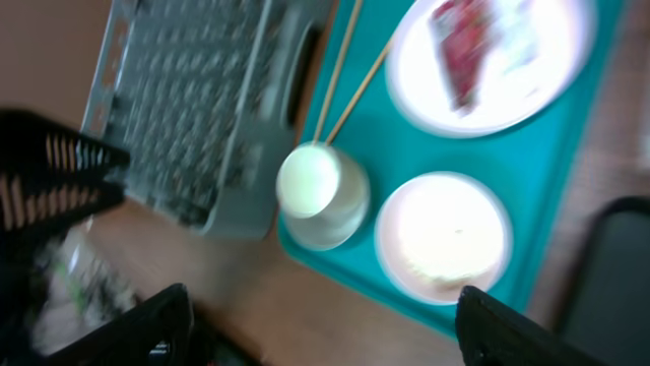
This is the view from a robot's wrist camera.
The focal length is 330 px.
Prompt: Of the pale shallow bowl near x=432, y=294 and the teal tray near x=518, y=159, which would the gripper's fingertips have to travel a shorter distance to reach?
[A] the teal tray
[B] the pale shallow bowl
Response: [B]

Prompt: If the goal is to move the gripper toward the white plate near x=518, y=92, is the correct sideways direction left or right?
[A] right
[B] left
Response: [A]

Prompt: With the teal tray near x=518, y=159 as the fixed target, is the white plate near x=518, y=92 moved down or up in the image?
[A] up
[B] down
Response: [B]

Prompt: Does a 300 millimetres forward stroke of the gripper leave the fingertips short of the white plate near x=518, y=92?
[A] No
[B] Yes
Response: [A]

